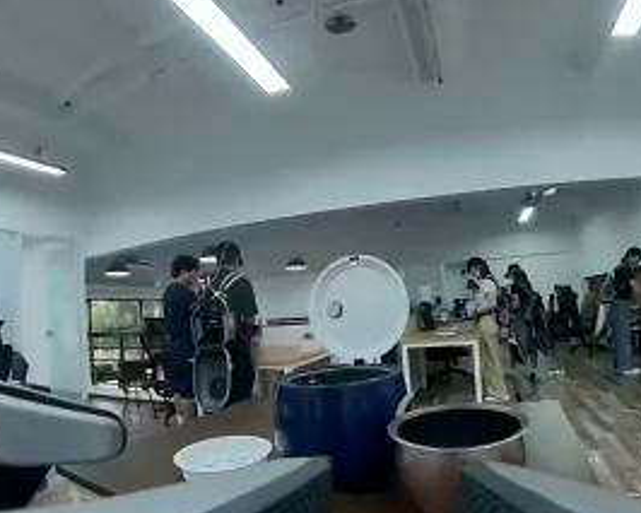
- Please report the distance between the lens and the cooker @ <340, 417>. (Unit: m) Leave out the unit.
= 0.612
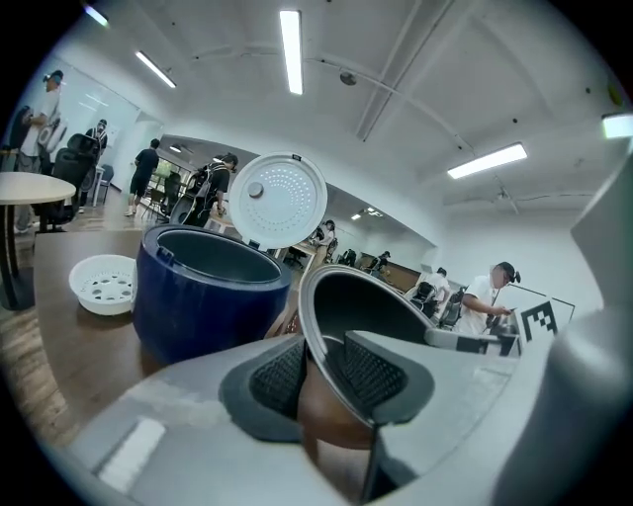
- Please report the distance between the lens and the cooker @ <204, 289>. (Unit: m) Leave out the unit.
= 0.133
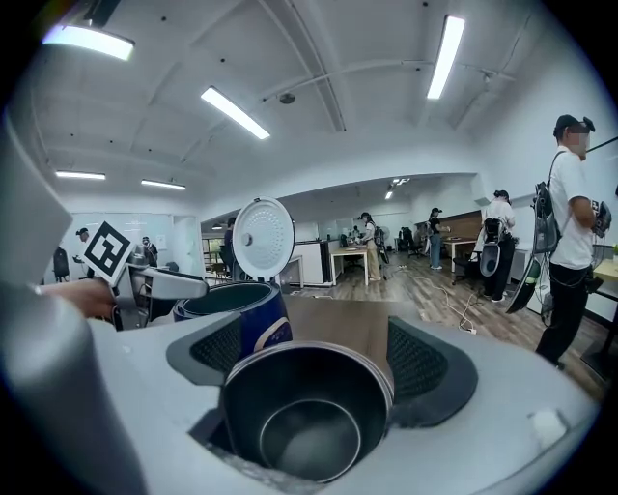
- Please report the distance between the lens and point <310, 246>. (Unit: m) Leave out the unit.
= 3.111
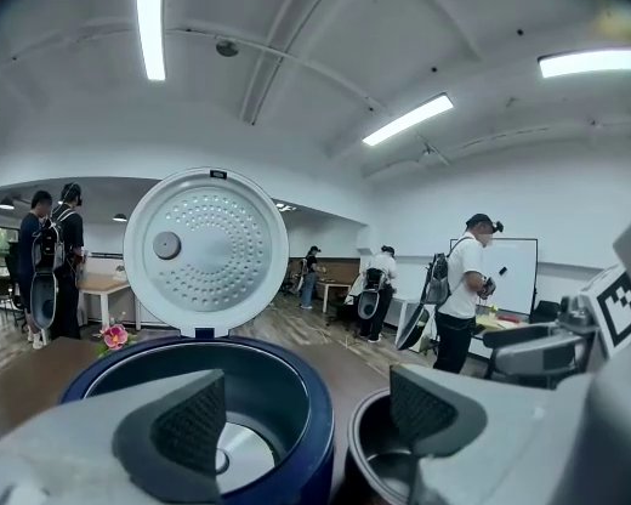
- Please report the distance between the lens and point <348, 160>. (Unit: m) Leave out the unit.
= 3.562
